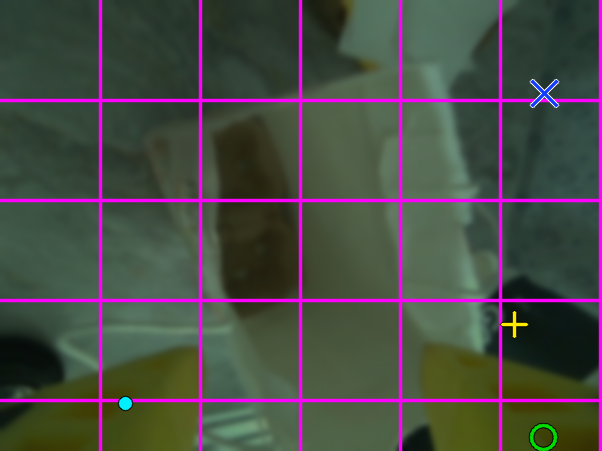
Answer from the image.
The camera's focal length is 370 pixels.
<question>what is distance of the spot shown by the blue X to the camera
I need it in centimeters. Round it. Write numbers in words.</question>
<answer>seventy centimetres</answer>
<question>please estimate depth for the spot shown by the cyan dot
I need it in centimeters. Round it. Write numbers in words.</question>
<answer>seven centimetres</answer>
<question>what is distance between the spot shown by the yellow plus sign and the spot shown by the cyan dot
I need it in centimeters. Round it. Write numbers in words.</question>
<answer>twenty-nine centimetres</answer>
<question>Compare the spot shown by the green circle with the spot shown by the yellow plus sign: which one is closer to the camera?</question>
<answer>the spot shown by the green circle</answer>
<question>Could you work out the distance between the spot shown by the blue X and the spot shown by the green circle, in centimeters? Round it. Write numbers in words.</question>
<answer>eighty-two centimetres</answer>
